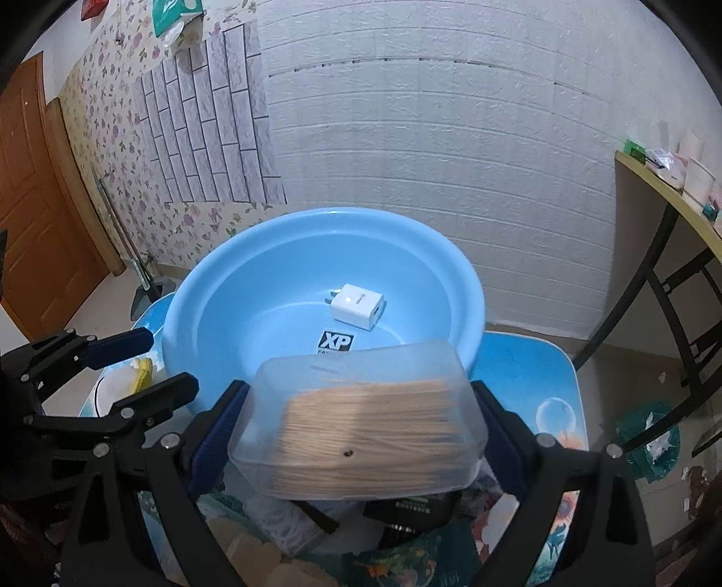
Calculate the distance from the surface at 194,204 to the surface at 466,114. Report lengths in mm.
998 mm
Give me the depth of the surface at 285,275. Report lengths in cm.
32.8 cm
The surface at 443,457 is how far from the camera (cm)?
7.8 cm
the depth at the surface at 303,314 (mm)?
322 mm
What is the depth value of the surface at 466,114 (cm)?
49.0 cm
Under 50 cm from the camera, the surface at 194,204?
No
